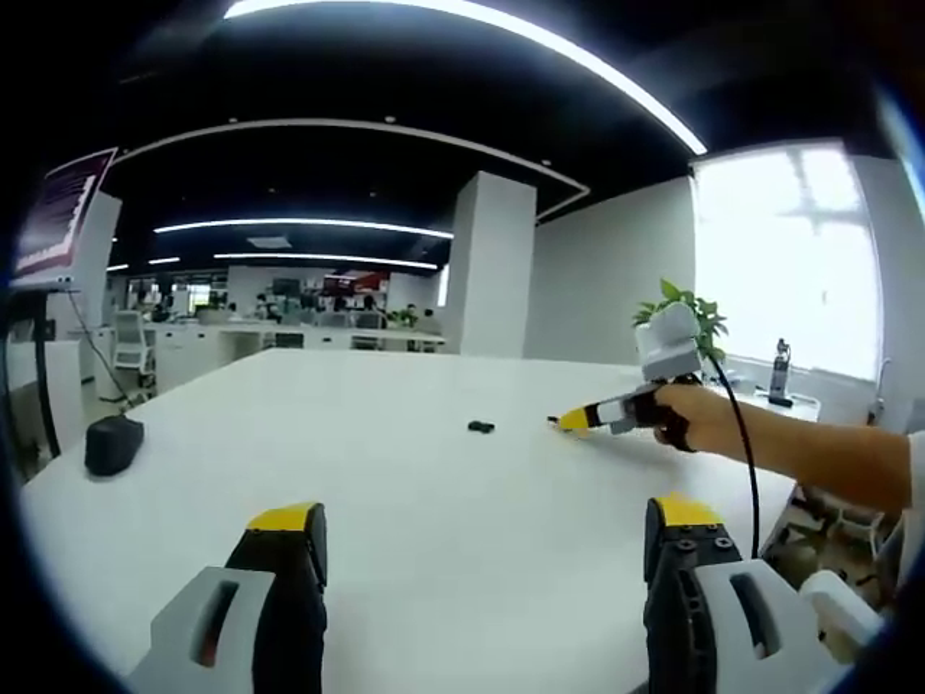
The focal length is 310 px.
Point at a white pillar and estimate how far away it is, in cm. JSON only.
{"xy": [496, 208], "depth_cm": 297.9}
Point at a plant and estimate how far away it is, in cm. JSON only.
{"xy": [704, 310], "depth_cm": 82.5}
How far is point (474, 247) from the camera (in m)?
2.96
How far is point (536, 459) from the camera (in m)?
0.28
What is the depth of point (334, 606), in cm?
9.0
